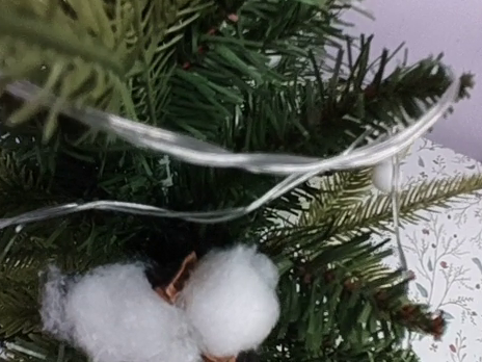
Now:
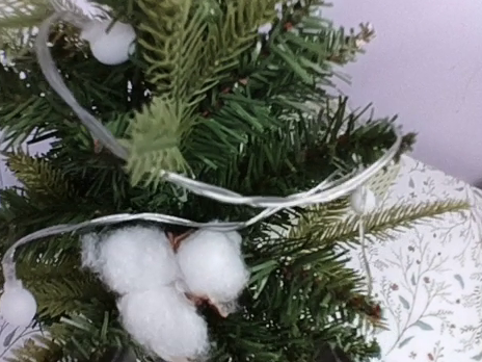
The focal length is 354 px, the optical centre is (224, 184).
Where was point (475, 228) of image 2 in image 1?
out of view
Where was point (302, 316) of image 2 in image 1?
[328, 333]
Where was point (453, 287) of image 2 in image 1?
[472, 271]
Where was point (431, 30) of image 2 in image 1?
[435, 1]
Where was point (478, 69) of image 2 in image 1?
out of view
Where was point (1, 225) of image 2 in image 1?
out of view
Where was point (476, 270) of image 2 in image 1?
out of view
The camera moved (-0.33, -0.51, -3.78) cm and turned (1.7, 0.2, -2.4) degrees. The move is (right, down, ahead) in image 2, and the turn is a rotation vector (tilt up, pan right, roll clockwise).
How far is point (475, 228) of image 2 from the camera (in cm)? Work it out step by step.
In image 1: out of view, so can't triangulate
Depth ≈ 50.0 cm
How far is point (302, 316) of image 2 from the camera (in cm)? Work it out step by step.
In image 1: (328, 333)
Lens distortion: too large to triangulate
Depth ≈ 12.7 cm
